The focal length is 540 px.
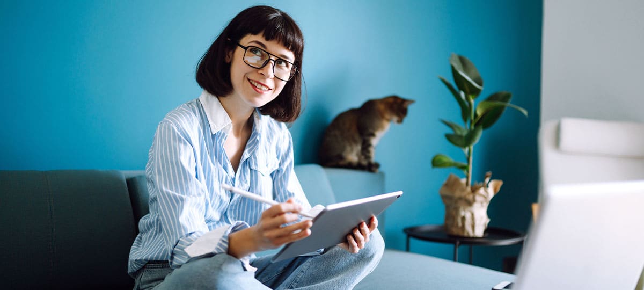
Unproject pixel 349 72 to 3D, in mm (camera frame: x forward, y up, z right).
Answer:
(2576, 345, 131)

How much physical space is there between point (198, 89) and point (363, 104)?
2.56 feet

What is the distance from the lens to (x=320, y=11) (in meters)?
2.44

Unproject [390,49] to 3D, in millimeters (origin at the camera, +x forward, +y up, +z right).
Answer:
(2766, 485, 348)

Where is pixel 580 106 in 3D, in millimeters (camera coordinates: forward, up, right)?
(3113, 223, 1481)

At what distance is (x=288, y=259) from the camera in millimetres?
1380

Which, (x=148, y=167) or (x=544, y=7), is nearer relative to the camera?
(x=148, y=167)

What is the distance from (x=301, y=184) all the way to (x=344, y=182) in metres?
0.33

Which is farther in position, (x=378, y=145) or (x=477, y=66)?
(x=477, y=66)

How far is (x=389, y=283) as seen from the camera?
64.1 inches

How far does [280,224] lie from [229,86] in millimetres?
534

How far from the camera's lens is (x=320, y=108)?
8.03 feet

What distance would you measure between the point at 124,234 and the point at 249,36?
0.65 meters

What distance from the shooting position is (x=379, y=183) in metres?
2.41

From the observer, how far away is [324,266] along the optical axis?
4.36 feet

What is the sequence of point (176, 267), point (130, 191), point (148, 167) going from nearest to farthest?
point (176, 267) → point (148, 167) → point (130, 191)

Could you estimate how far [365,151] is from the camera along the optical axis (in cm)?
244

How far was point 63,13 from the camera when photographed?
1.67 m

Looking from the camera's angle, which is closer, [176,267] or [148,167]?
[176,267]

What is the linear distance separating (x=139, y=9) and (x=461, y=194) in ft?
5.10

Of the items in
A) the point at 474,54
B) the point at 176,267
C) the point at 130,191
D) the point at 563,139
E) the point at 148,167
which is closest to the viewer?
the point at 176,267

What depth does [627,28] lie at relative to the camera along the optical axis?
2.88m

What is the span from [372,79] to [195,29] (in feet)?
3.30
